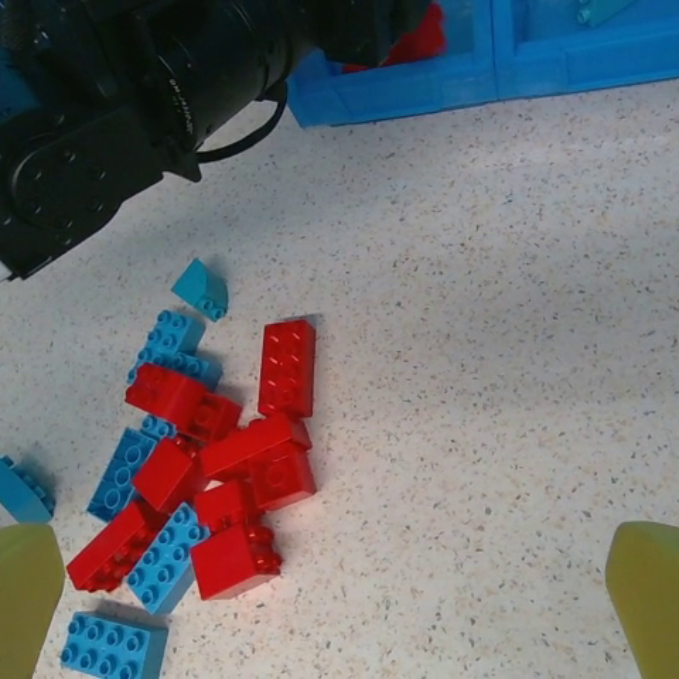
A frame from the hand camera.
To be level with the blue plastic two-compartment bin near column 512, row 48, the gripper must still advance 12.7 in.
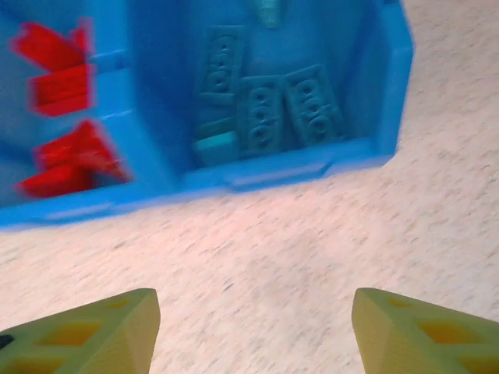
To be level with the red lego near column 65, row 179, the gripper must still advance 6.0 in.
